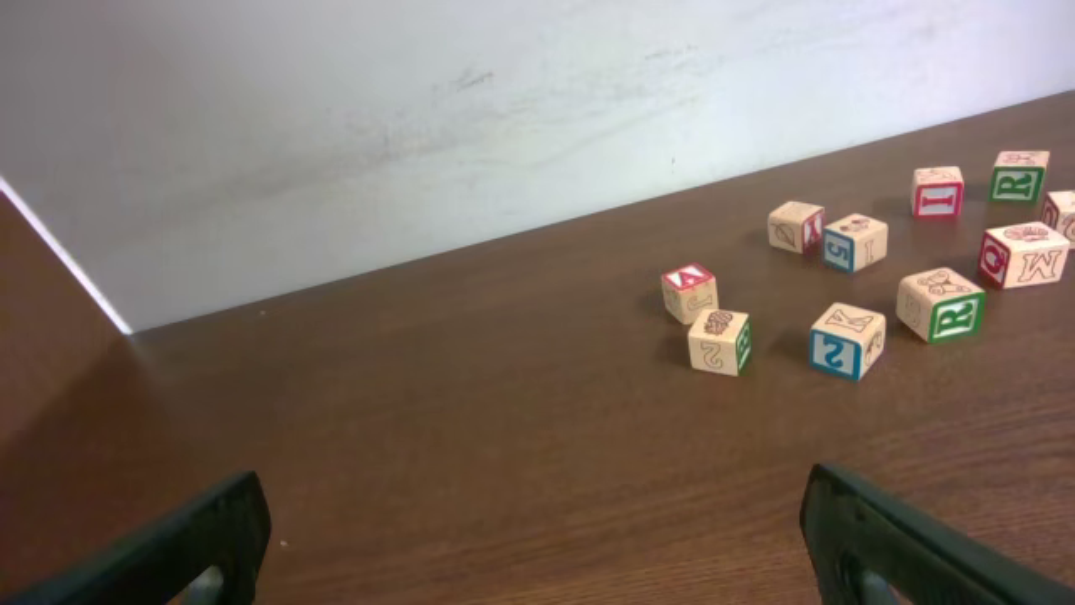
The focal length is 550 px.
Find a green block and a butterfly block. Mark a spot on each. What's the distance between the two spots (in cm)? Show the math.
Green block: pixel (958, 313), depth ≈ 31.7 cm
Butterfly block: pixel (849, 328), depth ≈ 31.3 cm
Offset in the image plane ≈ 6.8 cm
Depth offset = 31.7 − 31.3 = 0.4 cm
Total distance = √(offset in the image plane² + depth offset²) = √(6.8² + 0.4²) = 6.8 cm
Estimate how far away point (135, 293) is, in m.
0.664
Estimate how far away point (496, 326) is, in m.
0.472
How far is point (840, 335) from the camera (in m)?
0.311
